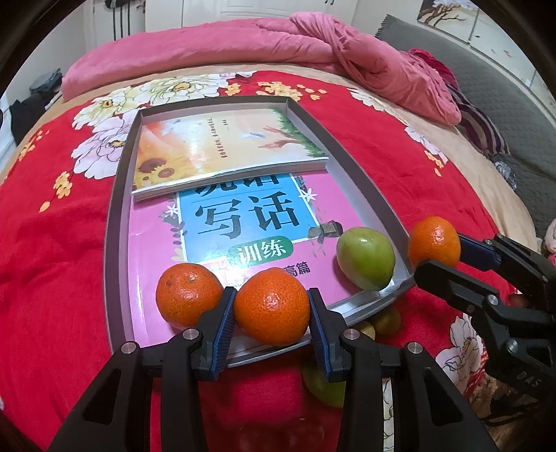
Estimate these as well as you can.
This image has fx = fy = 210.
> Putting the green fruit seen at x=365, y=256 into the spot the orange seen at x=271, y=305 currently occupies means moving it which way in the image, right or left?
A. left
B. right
A
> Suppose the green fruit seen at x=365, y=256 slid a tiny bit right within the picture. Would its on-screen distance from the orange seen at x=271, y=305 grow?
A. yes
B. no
A
